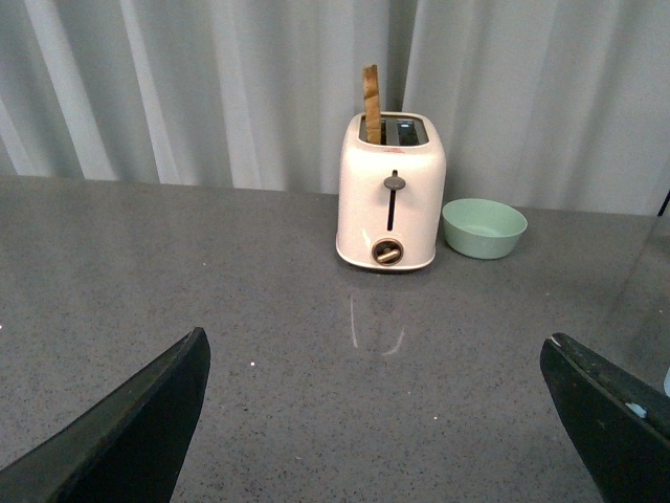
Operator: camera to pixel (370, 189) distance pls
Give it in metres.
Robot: approx. 0.489 m
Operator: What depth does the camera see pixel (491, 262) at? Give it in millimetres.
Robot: approx. 591 mm
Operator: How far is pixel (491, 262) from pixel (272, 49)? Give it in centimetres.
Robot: approx. 46.9 cm
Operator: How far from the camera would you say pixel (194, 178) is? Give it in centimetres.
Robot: approx. 80.9 cm
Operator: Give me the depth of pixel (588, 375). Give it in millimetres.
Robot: approx. 83 mm
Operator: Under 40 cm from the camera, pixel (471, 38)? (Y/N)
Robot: N
